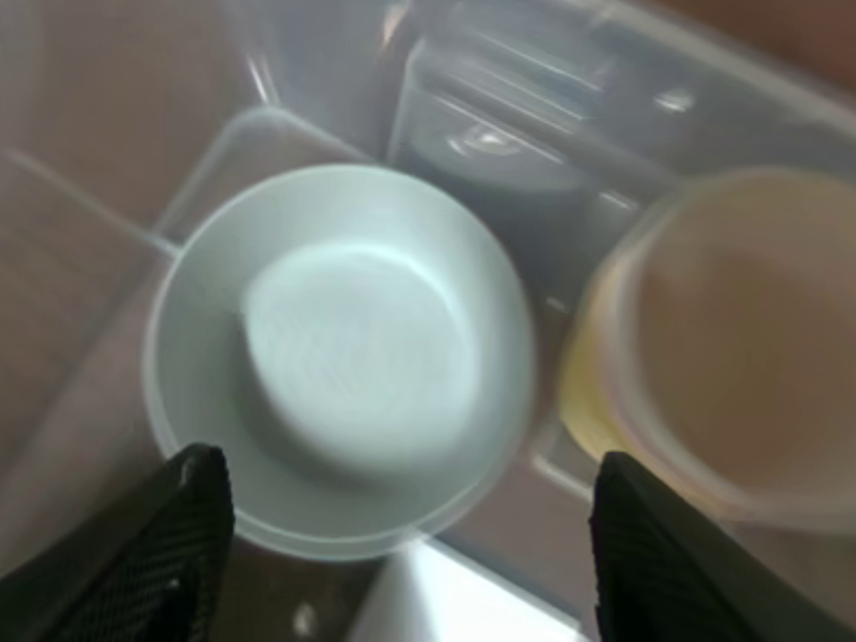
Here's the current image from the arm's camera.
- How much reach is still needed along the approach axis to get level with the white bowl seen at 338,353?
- ~15.5 cm
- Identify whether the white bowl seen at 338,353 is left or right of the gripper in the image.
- Left
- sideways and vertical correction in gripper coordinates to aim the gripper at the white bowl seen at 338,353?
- Left: 2.5 cm; down: 7.6 cm
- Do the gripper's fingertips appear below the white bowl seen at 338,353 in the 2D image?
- Yes
